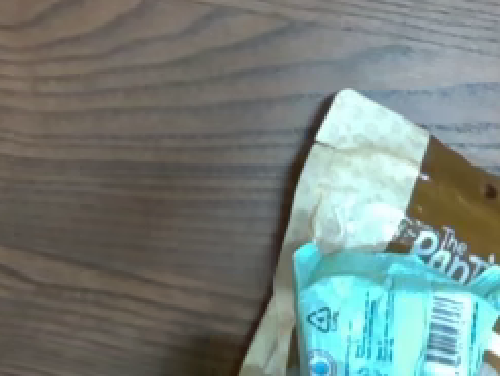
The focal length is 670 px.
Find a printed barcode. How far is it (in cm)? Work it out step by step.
Location: (450, 309)
Edges: (442, 365), (452, 298)
Span in the image = √((452 - 442)² + (365 - 298)²) = 68 px
Real span ≈ 2.4 cm
Depth = focal length × real span / span in the image = 670 × 2.4 / 68 = 23.6 cm
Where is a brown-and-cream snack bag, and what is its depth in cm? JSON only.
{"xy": [390, 197], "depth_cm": 26.2}
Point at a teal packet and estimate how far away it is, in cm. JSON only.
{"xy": [394, 323], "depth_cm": 24.3}
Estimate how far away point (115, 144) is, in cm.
29.7
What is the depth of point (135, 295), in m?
0.30
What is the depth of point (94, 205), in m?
0.30
